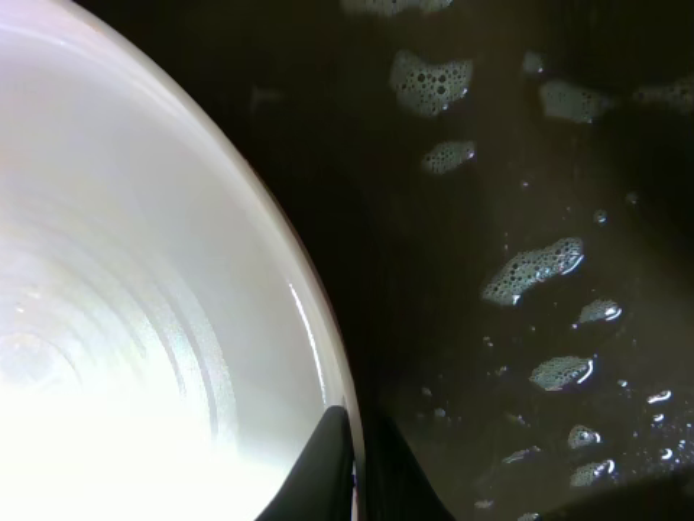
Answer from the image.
From the viewpoint of this shot, is point [49, 60] under 2.6 inches away? Yes or no?
=> no
In terms of distance to the camera, which is greater: point [551, 136] or point [240, 407]? Use a full sentence.
=> Seen from the camera, of point [551, 136] and point [240, 407] the further one is point [240, 407].
Range to point [249, 382] in inches? Use a full sentence.
=> Seen from the camera, point [249, 382] lies at a depth of 4.4 inches.
Compute the depth of point [291, 322] in camera coordinates. Use inches. Use a full sentence.
=> Seen from the camera, point [291, 322] lies at a depth of 4.1 inches.
Give me the range from the camera to point [542, 181]. Use inches. Use a full sentence.
=> The range from the camera to point [542, 181] is 3.1 inches.
What's the distance from my viewpoint to point [480, 330] in inches? Use a full sentence.
=> The picture puts point [480, 330] at a depth of 3.5 inches.
distance point [49, 60] and point [291, 322]
Use inches. Use a full sentence.
=> Between point [49, 60] and point [291, 322], the distance is 3.0 inches.
What's the length of the vector from point [542, 181] to point [480, 330] in inches? Use a full sentence.
=> Point [480, 330] lies at a distance from point [542, 181] of about 1.2 inches.
